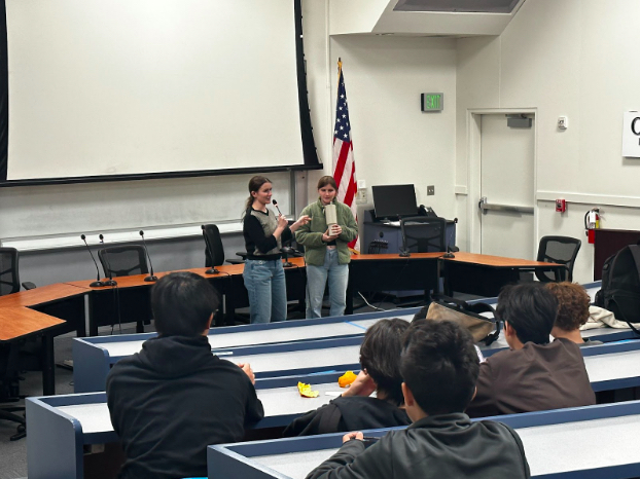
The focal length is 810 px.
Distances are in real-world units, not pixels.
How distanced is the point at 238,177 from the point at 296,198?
77 centimetres

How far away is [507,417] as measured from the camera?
108 inches

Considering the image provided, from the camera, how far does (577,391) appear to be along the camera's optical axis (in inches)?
116

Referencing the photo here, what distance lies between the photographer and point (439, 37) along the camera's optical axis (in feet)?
31.9

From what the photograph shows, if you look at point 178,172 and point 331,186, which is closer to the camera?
point 331,186

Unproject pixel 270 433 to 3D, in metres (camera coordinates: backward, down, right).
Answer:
(-3.27, 0.78, -0.20)

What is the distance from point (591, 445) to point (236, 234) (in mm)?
6336

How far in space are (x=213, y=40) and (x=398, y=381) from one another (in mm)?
6386

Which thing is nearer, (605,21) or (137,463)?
(137,463)

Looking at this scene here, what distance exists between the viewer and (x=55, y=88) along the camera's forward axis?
292 inches

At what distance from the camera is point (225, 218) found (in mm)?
8625

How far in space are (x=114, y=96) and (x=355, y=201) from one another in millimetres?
2918

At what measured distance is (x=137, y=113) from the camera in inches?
311

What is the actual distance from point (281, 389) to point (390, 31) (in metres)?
6.23

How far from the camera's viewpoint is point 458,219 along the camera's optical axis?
33.4 ft

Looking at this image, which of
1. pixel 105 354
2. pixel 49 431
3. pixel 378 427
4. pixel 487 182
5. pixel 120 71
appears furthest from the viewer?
pixel 487 182

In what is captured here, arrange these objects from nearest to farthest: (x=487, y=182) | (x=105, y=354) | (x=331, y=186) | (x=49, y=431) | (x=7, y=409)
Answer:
(x=49, y=431)
(x=105, y=354)
(x=7, y=409)
(x=331, y=186)
(x=487, y=182)

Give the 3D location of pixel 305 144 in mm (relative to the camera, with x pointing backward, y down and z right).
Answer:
(-8906, -1043, -163)

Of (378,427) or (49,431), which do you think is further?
(49,431)

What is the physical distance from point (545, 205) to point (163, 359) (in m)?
6.95

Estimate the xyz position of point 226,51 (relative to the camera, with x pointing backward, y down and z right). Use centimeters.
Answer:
(-834, -193, -96)

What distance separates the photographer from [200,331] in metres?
2.75

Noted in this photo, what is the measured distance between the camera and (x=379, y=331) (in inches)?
102
